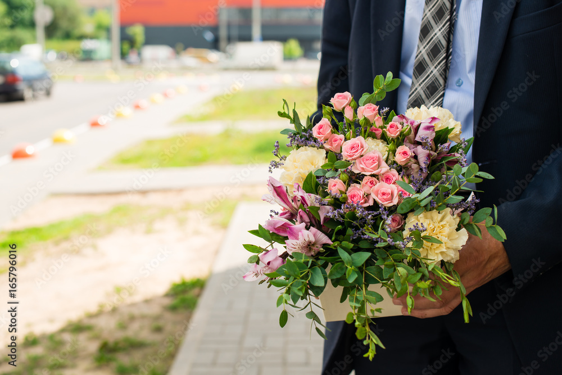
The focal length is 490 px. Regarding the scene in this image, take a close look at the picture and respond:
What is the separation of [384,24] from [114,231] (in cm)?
479

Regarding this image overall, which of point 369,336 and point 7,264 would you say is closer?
point 369,336

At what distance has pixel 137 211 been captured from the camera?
252 inches

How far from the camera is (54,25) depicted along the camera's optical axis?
53.3 meters

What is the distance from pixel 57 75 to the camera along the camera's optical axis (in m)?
31.8

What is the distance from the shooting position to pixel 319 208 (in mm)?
1215

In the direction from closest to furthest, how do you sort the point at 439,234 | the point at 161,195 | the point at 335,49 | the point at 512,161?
1. the point at 439,234
2. the point at 512,161
3. the point at 335,49
4. the point at 161,195

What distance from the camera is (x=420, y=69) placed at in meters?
1.53

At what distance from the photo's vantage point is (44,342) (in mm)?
3574

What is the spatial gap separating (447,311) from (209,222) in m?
4.98

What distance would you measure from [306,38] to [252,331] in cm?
6276

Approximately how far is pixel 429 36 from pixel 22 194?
6.93 m

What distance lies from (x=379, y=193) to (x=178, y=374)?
2.48 meters

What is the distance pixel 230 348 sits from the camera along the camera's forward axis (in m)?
3.51

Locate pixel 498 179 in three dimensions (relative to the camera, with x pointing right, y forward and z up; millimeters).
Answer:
(643, 1464, 23)

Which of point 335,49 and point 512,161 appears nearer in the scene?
point 512,161

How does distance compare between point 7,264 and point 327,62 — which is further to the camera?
point 7,264

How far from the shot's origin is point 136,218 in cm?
615

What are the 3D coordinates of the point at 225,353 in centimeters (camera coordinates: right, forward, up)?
(-39, 345, -116)

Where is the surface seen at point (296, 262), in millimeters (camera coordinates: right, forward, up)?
(36, 1152, -174)

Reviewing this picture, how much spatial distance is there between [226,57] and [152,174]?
45176 millimetres

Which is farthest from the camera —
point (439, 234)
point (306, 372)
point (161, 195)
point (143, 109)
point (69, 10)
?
point (69, 10)

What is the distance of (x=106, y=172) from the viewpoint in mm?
8117
